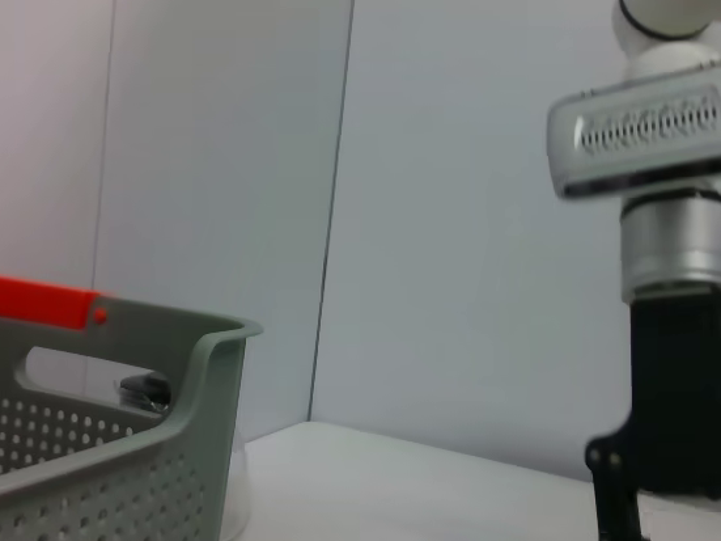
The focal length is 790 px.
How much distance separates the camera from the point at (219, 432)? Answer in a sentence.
The point at (219, 432) is at a depth of 37.8 centimeters.
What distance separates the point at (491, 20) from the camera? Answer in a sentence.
Measured from the camera, the point at (491, 20) is 91.9 centimeters away.
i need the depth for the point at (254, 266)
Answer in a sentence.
From the viewpoint of this photo, the point at (254, 266) is 84.7 centimeters away.
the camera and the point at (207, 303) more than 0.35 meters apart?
Yes
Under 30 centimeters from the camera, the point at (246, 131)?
No
